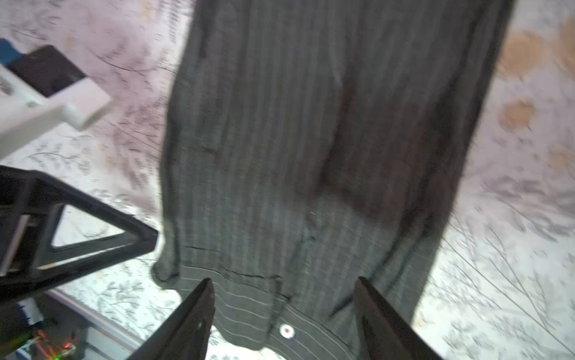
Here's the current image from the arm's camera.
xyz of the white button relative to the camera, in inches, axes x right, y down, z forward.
(0.1, 5.3, 7.3)
